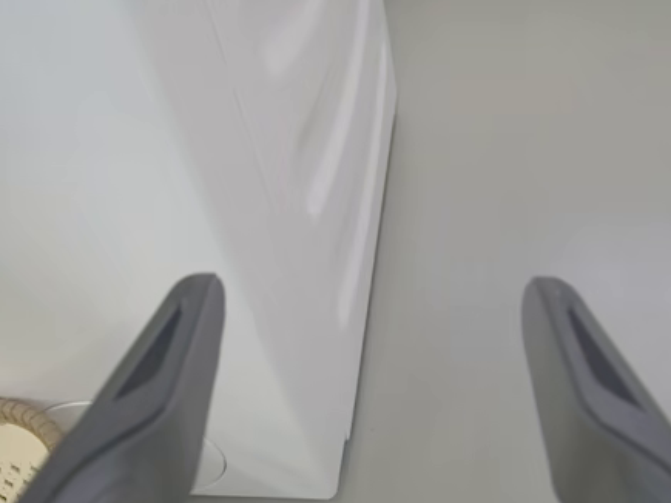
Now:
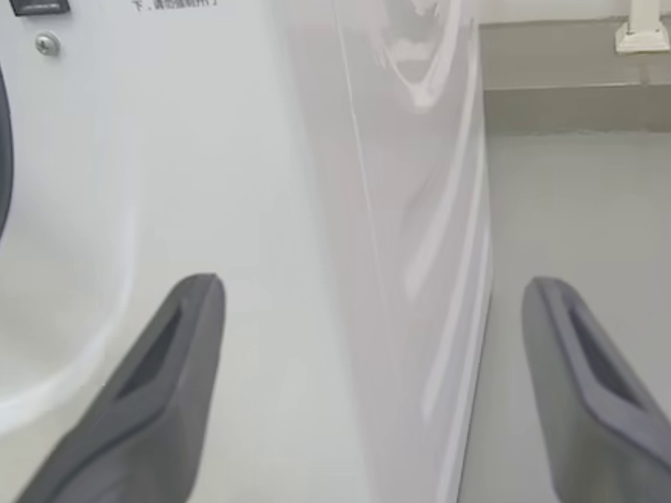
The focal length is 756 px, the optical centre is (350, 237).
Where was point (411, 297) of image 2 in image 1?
[273, 77]
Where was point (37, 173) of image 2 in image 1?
out of view
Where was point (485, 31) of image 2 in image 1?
out of view
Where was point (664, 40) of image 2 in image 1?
out of view
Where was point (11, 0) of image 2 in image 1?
out of view
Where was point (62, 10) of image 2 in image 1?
out of view
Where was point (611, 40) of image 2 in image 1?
out of view
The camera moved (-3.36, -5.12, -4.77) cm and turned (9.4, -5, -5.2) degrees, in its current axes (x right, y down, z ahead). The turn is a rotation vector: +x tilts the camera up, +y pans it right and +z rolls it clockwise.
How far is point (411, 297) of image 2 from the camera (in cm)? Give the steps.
In image 1: (273, 77)
Lens distortion: small
Corrected for the turn = (273, 77) rotated by (-9.4, 5, 5.2) degrees = (349, 200)
Parallax in y = 200 - 297 = -97 px
Pixels from centre = 200 - 237 = -37 px
Depth = (focal length * move down - pixels from centre * move ahead) / parallax = (756 * (-5.12) - (-37) * (-4.77)) / (-97) = (-3870.72 - 176.49) / (-97) = -4047.21 / (-97) = 41.7 cm
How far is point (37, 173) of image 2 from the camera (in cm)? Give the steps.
In image 1: out of view, so can't triangulate
Depth: about 32.4 cm
